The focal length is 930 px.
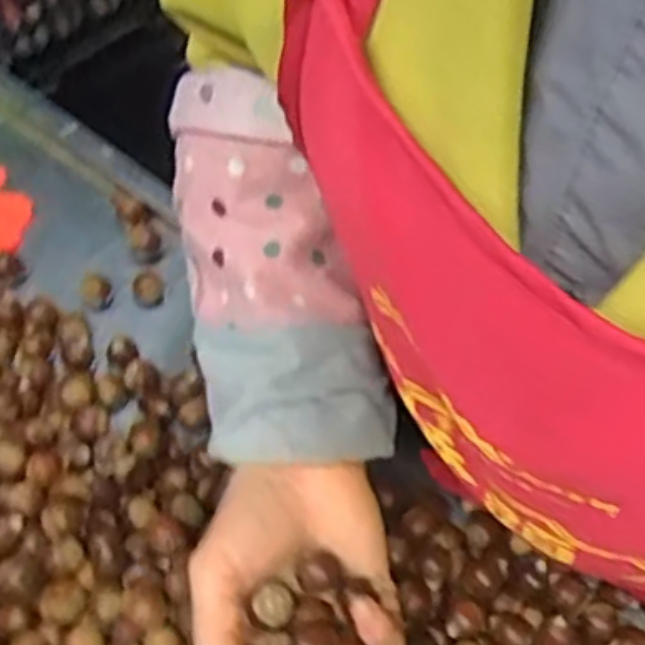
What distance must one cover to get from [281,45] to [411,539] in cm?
32.1

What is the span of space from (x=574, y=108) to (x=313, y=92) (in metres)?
0.101

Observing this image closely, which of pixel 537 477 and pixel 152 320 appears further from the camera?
pixel 152 320

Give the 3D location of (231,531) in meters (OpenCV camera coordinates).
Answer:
(-0.041, 0.094, 0.418)

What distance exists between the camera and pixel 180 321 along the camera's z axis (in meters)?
0.639

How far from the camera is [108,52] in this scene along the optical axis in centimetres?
116.2

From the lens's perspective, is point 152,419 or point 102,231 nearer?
point 152,419

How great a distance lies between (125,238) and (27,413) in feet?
0.491

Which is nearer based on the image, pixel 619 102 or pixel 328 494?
pixel 619 102

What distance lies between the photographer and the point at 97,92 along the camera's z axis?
116.1cm

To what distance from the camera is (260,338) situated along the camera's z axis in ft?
1.458

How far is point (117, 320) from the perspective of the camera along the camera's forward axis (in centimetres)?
65.0

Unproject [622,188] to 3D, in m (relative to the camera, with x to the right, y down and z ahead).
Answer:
(0.067, -0.029, 0.207)

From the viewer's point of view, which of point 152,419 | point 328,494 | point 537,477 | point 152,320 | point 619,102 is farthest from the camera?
point 152,320

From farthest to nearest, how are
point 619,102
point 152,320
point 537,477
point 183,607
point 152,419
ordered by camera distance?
point 152,320 → point 152,419 → point 183,607 → point 537,477 → point 619,102

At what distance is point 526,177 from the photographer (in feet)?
0.743

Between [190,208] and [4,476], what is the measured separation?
0.192m

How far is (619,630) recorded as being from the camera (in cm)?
50.5

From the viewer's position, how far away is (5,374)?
604 mm

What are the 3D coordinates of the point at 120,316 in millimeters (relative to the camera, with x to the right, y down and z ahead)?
(-137, -3, 651)

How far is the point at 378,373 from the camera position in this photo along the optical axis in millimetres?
458

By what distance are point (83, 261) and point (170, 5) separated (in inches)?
11.30

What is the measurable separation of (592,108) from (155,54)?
1.074 metres
